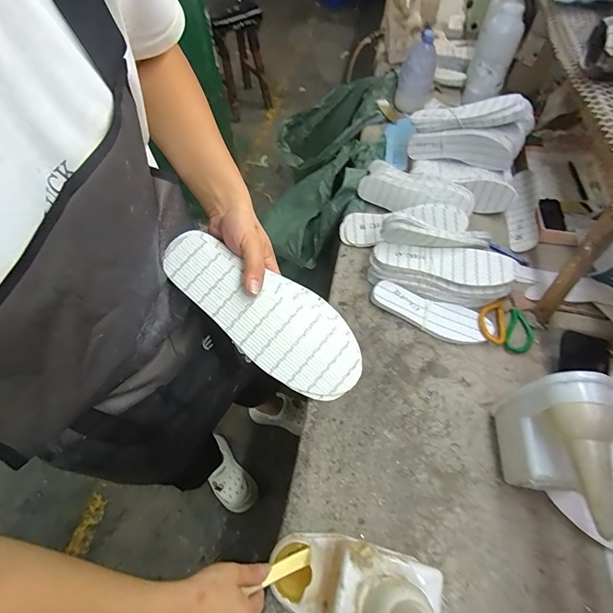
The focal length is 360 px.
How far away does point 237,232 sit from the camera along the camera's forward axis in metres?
0.39

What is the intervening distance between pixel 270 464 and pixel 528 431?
0.89 meters

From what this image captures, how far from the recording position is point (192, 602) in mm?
369

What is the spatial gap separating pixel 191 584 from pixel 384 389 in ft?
1.30

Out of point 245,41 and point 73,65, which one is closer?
point 73,65

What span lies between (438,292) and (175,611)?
0.62 m

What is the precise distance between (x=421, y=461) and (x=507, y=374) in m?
0.23

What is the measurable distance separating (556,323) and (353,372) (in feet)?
1.70

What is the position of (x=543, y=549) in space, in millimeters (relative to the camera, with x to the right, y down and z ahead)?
(338, 346, 512)

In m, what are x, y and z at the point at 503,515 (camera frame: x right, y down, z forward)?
(0.293, 0.311, 0.536)

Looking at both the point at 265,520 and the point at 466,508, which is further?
the point at 265,520

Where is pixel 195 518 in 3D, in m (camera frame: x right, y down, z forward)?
(-0.344, 0.656, 1.113)

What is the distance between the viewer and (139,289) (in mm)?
326

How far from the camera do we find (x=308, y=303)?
387mm

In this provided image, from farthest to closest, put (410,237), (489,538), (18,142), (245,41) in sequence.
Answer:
(245,41)
(410,237)
(489,538)
(18,142)

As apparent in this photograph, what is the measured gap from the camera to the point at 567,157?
915 millimetres

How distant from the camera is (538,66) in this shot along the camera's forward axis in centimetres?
101.9

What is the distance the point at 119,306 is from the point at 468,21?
1.62 m

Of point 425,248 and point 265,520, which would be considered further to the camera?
point 265,520

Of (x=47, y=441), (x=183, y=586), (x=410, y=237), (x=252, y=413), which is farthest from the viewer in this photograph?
(x=252, y=413)

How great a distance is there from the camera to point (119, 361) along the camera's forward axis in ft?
1.10

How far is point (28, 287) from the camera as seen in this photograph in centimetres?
21.6

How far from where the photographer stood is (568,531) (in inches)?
20.52
